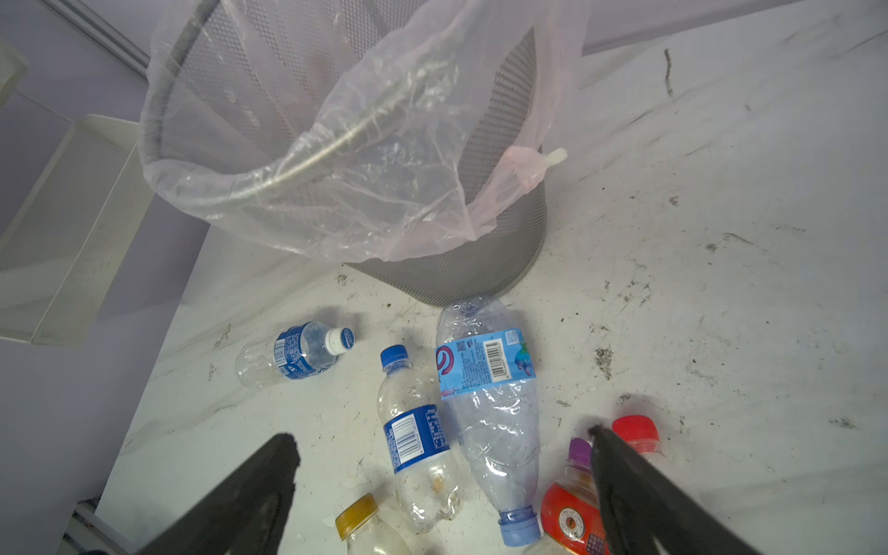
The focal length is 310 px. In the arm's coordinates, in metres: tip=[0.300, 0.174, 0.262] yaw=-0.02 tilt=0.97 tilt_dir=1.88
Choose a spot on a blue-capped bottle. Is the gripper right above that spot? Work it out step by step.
Blue-capped bottle: pixel (427, 477)
Spot straight below the gripper: (541, 428)
Gap right in the image ≈ -0.098 m
Gap up in the image ≈ -0.035 m
Image right, in the arm's axes = (cos(yaw), sin(yaw)) = (cos(-0.02), sin(-0.02)) = (1.000, -0.020)
Image up, in the arm's axes = (-sin(yaw), cos(yaw)) = (0.020, 1.000)
Move = gap right · image right + gap up · image up = -0.098 · (1.000, -0.020) + (-0.035) · (0.020, 1.000) = (-0.099, -0.033) m
New position = tip + move = (0.300, 0.174) + (-0.099, -0.033) = (0.201, 0.141) m
Length of the move = √((-0.099)² + (-0.033)²) = 0.104 m
Lined up (within 0.02 m)? 0.104 ≥ 0.02, so no
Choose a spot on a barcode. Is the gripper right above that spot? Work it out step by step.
Barcode: pixel (495, 353)
Spot straight below the gripper: (541, 428)
Gap right in the image ≈ -0.034 m
Gap up in the image ≈ 0.062 m
Image right, in the arm's axes = (cos(yaw), sin(yaw)) = (cos(-0.02), sin(-0.02)) = (1.000, -0.020)
Image up, in the arm's axes = (-sin(yaw), cos(yaw)) = (0.020, 1.000)
Move = gap right · image right + gap up · image up = -0.034 · (1.000, -0.020) + 0.062 · (0.020, 1.000) = (-0.033, 0.063) m
New position = tip + move = (0.300, 0.174) + (-0.033, 0.063) = (0.267, 0.237) m
Length of the move = √((-0.033)² + 0.063²) = 0.071 m
Lined up (within 0.02 m)? 0.071 ≥ 0.02, so no
